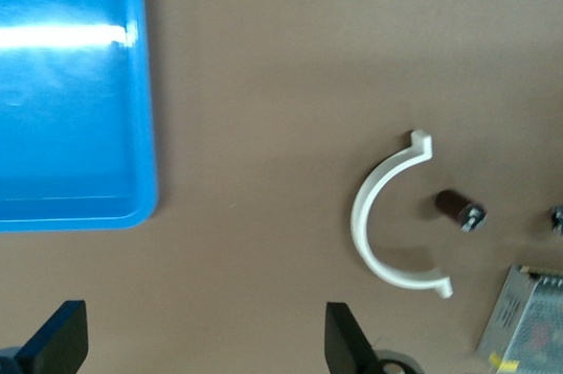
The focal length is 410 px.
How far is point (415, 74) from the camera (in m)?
0.41
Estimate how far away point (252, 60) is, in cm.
39.9
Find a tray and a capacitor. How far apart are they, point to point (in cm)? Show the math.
Tray: pixel (22, 103), depth ≈ 40.0 cm
Capacitor: pixel (469, 213), depth ≈ 40.8 cm
Offset in the image plane ≈ 46.2 cm
Depth offset = 40.8 − 40.0 = 0.8 cm
Distance = √(offset in the image plane² + depth offset²) = √(46.2² + 0.8²) = 46.2 cm
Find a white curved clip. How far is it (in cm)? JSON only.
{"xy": [420, 152], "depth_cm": 41.5}
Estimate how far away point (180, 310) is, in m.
0.48
